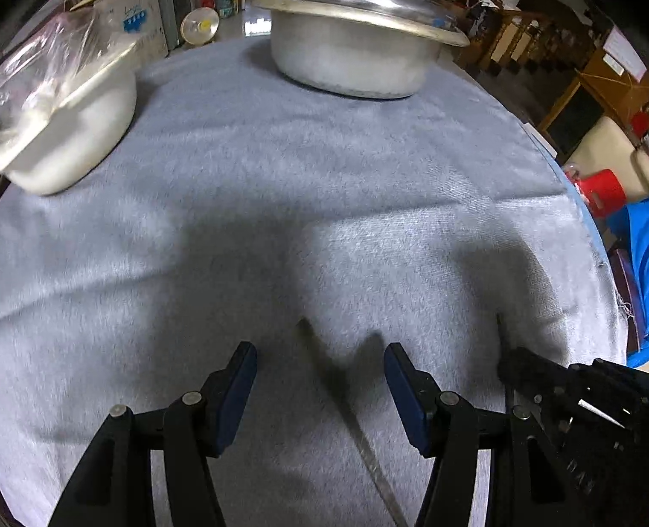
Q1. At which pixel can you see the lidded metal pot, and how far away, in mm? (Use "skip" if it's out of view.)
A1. x=353, y=60, 178mm

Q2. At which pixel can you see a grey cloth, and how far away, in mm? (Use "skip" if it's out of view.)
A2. x=276, y=193, 161mm

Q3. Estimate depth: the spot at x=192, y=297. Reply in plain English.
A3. The spot at x=192, y=297 sits about 128mm away.

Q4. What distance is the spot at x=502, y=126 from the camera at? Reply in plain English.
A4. The spot at x=502, y=126 sits about 263mm away.

